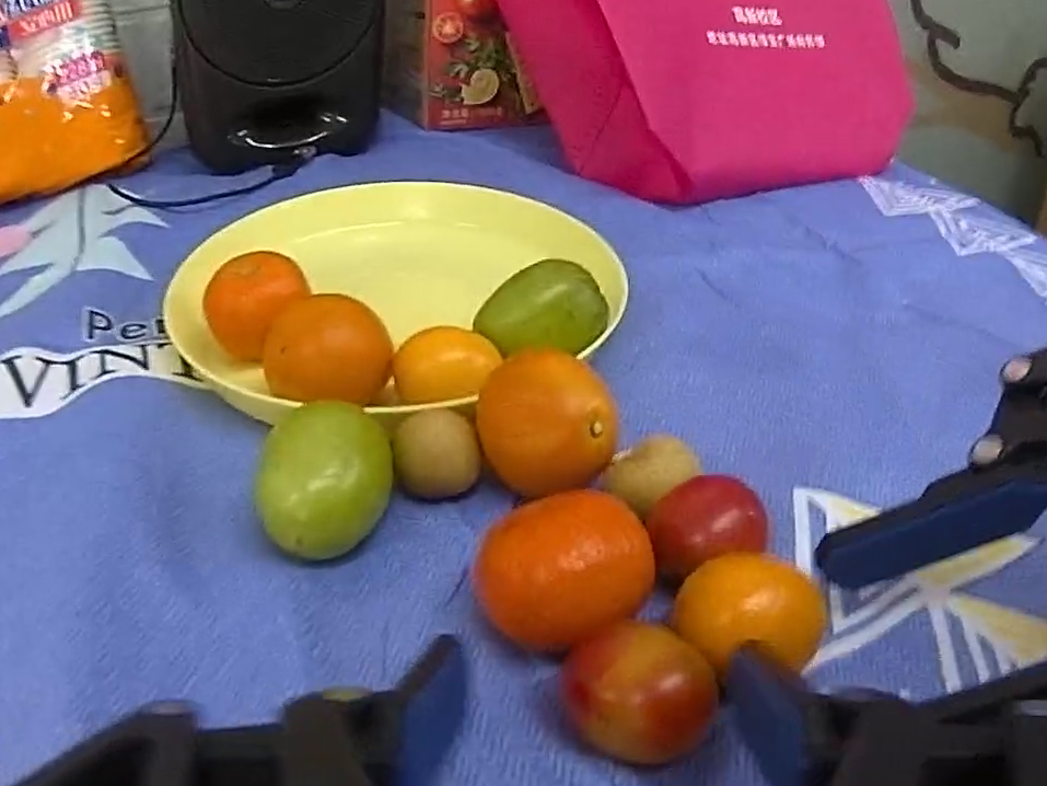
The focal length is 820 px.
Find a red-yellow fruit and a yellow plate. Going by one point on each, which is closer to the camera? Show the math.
Red-yellow fruit: pixel (640, 692), depth ~ 15.4 cm
Yellow plate: pixel (394, 252), depth ~ 35.5 cm
Comparison: 15.4 < 35.5
Answer: red-yellow fruit
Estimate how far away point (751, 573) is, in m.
0.17
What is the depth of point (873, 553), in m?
0.18
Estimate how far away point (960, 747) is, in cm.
8.8
